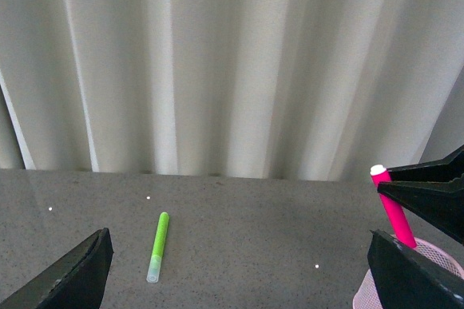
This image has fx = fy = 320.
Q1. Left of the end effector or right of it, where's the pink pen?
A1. Right

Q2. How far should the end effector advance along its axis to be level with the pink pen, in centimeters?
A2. Approximately 13.2 cm

